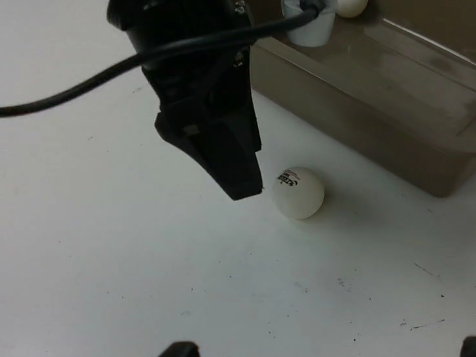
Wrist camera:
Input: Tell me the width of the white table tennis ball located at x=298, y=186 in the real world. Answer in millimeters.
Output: 39mm
